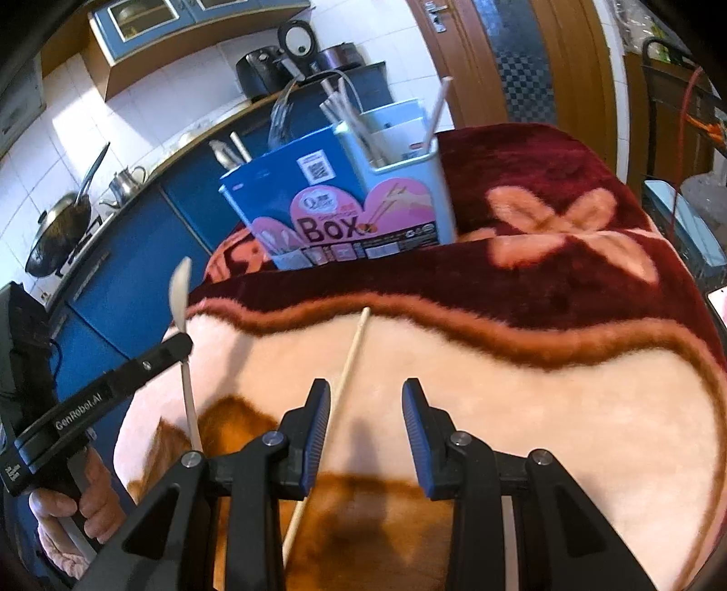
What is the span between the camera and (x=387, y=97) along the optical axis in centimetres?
113.1

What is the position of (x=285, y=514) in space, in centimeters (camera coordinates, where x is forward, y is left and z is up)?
(12.4, 4.5, -11.3)

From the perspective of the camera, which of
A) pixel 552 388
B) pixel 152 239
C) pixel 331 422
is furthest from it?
pixel 152 239

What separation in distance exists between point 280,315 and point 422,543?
0.656 feet

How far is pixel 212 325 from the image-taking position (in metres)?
0.272

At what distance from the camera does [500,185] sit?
0.779 ft

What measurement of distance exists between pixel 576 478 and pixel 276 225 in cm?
27.2

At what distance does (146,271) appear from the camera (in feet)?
1.804

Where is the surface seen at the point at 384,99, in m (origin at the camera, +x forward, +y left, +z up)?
(1.114, -0.104, 1.112)

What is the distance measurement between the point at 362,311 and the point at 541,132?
1.311 ft

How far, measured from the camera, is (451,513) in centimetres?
10.0

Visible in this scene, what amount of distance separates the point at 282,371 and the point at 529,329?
0.167 meters

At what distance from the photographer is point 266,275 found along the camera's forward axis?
283 mm

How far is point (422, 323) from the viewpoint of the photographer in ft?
0.570

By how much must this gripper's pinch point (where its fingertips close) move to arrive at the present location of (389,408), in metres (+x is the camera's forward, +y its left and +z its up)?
(0.019, -0.013, -0.014)

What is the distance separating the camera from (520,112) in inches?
35.25

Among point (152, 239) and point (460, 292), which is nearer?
point (460, 292)

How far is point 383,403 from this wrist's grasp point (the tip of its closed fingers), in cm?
2.6

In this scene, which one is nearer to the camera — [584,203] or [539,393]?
[539,393]

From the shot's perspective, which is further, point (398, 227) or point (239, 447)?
point (398, 227)

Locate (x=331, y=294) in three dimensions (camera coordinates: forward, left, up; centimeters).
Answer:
(22.3, 2.7, 1.7)

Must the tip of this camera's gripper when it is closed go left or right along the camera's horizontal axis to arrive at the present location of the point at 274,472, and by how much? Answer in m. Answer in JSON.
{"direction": "left", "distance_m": 0.028}

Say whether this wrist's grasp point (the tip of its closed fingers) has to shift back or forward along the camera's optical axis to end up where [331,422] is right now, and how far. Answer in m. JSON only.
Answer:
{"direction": "forward", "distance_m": 0.025}

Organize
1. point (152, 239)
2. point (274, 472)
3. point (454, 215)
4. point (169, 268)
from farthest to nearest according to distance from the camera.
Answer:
point (169, 268) → point (152, 239) → point (454, 215) → point (274, 472)

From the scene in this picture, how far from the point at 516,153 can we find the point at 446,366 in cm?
30.2

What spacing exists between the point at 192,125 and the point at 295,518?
143.4cm

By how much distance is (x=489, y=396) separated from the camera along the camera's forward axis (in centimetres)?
12.9
